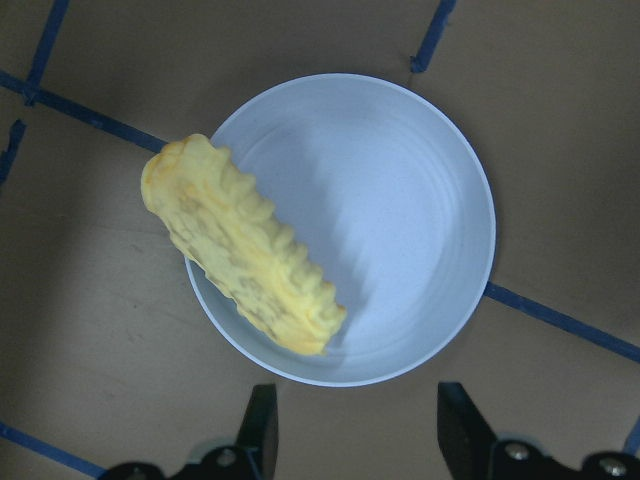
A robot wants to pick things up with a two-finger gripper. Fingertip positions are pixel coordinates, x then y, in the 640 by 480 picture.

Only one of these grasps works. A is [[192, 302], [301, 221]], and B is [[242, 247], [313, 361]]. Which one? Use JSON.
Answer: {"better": "A", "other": "too_narrow"}

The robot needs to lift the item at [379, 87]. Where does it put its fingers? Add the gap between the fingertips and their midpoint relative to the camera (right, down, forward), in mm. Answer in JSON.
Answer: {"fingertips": [[196, 301], [319, 247]], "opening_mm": 90, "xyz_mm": [-43, 23, 306]}

